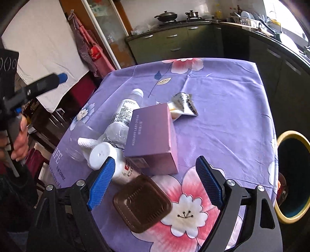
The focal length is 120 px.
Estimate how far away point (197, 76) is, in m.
0.312
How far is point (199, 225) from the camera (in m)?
0.112
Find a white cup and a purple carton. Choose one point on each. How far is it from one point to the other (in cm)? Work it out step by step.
White cup: pixel (100, 154), depth ~ 13.3 cm
Purple carton: pixel (153, 139), depth ~ 13.1 cm
Difference in the image plane ~ 6.7 cm
Depth difference = 13.3 - 13.1 = 0.2 cm
Distance = sqrt(difference in the image plane**2 + depth difference**2) = sqrt(6.7**2 + 0.2**2) = 6.7 cm
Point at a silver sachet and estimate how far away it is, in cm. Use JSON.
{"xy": [184, 103], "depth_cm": 21.6}
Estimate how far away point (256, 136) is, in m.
0.155
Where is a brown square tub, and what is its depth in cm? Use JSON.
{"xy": [142, 202], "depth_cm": 15.7}
